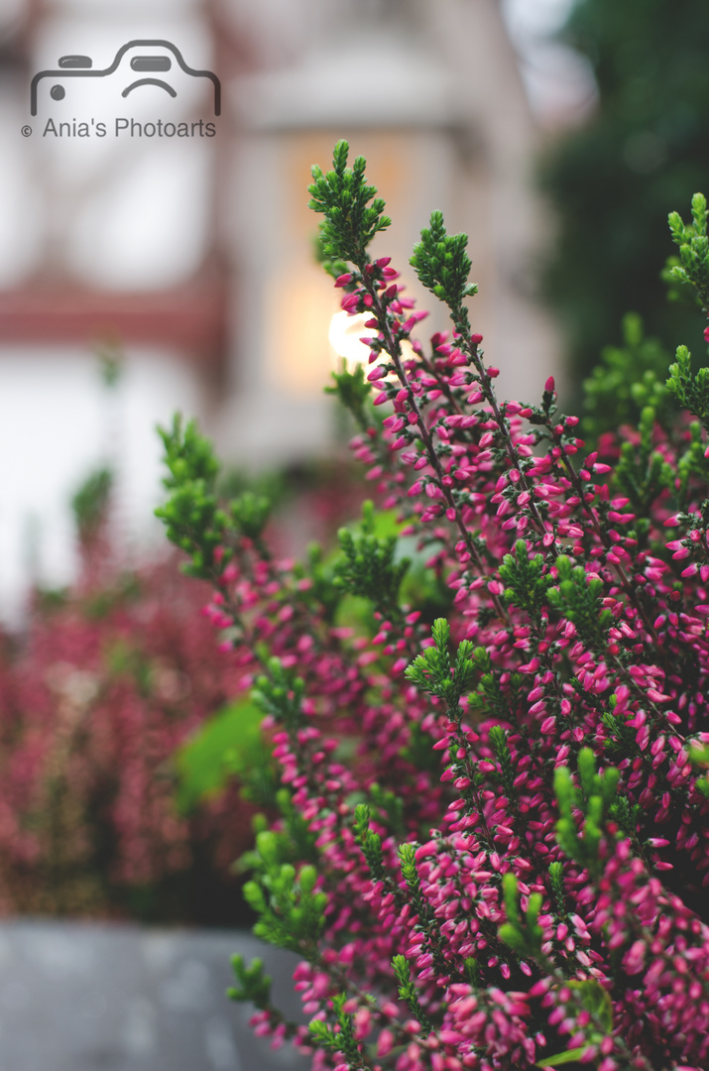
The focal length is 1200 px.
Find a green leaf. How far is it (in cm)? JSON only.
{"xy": [218, 752], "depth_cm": 31.8}
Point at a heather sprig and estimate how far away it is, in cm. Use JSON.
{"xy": [346, 208], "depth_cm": 20.2}
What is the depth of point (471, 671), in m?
0.203
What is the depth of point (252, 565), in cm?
24.5
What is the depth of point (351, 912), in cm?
24.0
